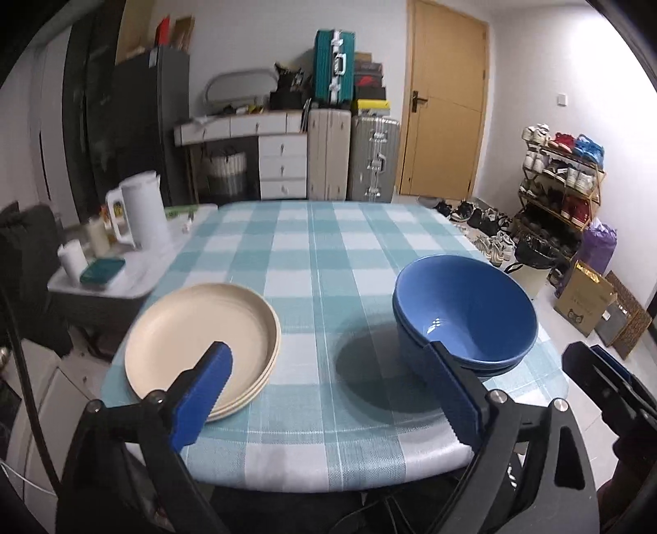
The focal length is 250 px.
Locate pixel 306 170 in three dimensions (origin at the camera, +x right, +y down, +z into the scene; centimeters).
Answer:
(-13.9, -70.2, 162.1)

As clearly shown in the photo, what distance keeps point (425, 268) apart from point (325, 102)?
1.587 metres

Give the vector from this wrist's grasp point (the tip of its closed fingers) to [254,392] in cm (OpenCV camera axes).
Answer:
(-6.5, 7.4, 7.6)

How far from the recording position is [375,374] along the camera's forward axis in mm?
263

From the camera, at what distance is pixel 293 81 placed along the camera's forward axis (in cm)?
128.1

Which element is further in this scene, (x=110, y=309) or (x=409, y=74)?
(x=409, y=74)

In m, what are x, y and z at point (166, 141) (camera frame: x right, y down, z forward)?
(-1.143, -0.948, 1.356)

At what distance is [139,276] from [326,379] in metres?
0.540

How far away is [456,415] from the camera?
69mm

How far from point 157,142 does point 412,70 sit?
2084 millimetres

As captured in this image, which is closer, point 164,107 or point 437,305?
point 437,305

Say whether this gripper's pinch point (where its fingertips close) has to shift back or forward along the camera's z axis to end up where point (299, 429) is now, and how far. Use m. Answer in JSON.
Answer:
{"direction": "forward", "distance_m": 0.075}

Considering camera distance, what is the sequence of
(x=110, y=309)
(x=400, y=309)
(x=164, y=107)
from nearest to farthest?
(x=400, y=309) < (x=110, y=309) < (x=164, y=107)

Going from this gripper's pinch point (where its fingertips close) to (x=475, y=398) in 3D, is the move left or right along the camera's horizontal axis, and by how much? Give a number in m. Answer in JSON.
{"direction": "right", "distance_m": 0.048}

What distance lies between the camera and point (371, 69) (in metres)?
1.342

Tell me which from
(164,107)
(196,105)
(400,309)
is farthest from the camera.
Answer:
(196,105)

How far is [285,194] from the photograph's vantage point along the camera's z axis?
1.709m

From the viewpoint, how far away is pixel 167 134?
1341 millimetres

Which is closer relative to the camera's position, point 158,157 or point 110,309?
point 110,309

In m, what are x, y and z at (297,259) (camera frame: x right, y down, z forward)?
(-0.052, -0.024, 0.446)

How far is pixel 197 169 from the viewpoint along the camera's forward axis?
5.683ft

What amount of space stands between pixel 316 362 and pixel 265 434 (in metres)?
0.103

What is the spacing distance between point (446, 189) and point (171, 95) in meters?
2.574

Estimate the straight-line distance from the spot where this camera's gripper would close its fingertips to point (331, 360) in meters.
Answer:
0.160

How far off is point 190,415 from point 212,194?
1.900m

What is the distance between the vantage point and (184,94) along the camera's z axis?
55.41 inches

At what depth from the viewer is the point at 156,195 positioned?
58.7 centimetres
